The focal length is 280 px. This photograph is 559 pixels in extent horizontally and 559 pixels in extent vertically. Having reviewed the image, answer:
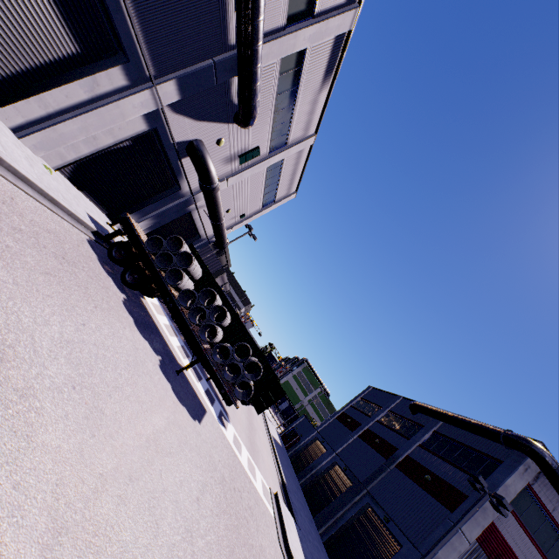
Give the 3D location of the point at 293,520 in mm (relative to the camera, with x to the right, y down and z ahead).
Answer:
(798, 13324, 15477)

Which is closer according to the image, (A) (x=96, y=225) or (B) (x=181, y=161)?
(A) (x=96, y=225)

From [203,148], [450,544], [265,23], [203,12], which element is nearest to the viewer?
[203,12]

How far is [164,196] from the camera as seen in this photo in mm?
16781

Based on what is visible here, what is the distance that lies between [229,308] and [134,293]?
21.8 feet

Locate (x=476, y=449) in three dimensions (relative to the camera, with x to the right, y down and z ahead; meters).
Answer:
(14.17, 12.22, 20.11)

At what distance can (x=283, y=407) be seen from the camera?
259 ft

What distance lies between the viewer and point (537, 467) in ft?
55.7

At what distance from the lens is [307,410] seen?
79.4 meters

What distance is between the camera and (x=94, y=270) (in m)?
9.76

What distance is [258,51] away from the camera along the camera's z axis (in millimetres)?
10523

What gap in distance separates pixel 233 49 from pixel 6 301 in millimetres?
11851

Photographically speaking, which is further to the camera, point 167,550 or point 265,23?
point 265,23

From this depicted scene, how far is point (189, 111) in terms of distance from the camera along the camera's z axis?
12508 millimetres

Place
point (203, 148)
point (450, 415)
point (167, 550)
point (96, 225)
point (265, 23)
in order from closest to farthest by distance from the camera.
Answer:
point (167, 550)
point (265, 23)
point (96, 225)
point (203, 148)
point (450, 415)

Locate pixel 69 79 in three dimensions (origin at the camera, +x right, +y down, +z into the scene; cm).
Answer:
(-666, -633, 887)

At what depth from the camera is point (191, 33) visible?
9.76 m

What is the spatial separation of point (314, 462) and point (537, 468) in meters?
20.8

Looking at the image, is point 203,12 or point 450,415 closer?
point 203,12

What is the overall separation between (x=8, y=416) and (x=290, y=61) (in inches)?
643

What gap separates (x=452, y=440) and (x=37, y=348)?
27.6 m

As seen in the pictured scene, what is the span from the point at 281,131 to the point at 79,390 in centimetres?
1783

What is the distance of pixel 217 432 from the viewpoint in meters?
12.4
